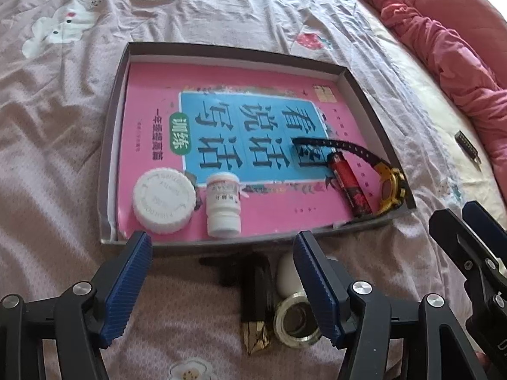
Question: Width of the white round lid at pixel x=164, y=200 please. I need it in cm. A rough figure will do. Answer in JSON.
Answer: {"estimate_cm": 5}

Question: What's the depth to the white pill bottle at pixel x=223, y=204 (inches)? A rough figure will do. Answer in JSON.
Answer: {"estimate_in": 8}

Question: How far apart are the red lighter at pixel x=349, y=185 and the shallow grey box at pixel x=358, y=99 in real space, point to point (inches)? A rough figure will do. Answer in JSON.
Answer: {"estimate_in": 6}

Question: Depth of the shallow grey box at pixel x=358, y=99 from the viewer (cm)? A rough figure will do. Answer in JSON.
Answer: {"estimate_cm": 33}

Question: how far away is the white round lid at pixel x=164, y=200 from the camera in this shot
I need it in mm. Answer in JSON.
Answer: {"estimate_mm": 196}

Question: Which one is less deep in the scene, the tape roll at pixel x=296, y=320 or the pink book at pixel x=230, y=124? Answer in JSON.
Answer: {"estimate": "tape roll"}

